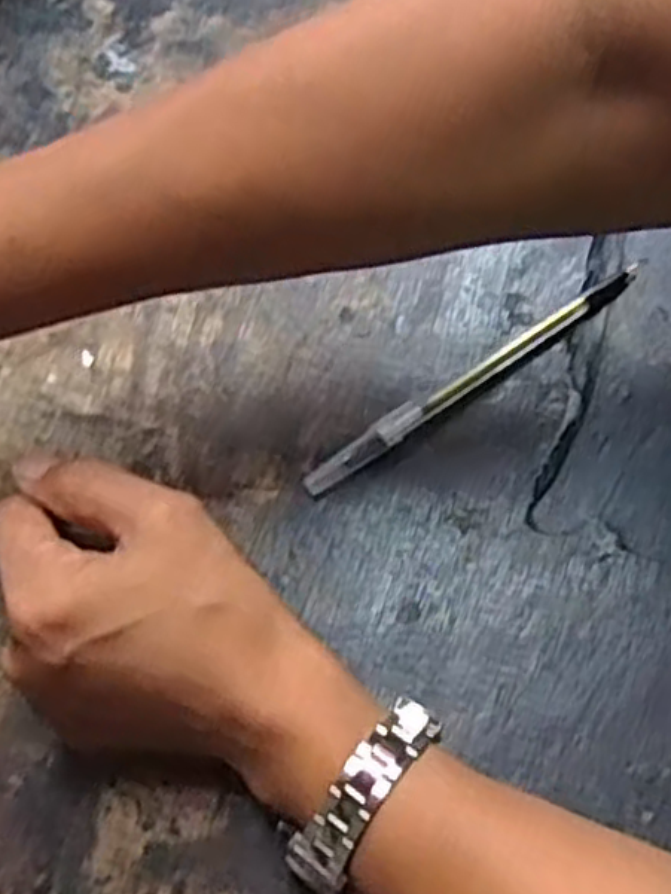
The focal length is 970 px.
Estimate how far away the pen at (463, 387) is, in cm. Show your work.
Edges: (304, 488), (634, 277)
True size across the line of sight ≈ 15.4 cm
Apparent size = √((634 - 304)² + (488 - 277)²) = 392 px
Depth = focal length × true size / apparent size = 970 × 15.4 / 392 = 38.1 cm
